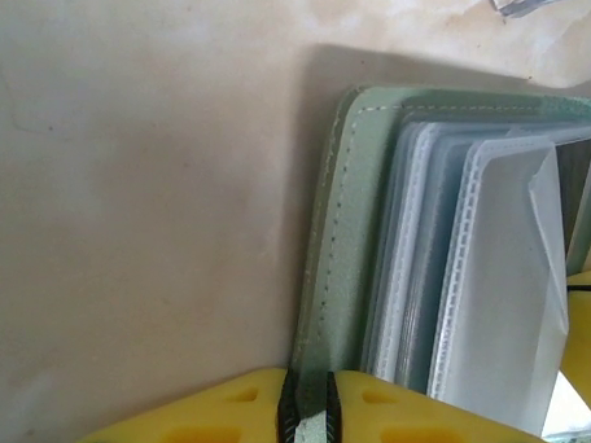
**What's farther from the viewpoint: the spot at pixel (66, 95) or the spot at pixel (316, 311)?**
spot at pixel (316, 311)

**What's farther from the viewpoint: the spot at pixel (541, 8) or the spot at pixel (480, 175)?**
spot at pixel (541, 8)

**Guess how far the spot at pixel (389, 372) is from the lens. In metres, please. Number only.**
0.090

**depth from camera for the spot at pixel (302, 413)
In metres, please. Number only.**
0.091

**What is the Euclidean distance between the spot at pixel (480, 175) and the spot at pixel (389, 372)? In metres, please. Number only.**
0.038

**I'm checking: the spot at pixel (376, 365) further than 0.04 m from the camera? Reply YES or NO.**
YES

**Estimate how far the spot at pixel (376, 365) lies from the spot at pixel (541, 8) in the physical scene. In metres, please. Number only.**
0.081

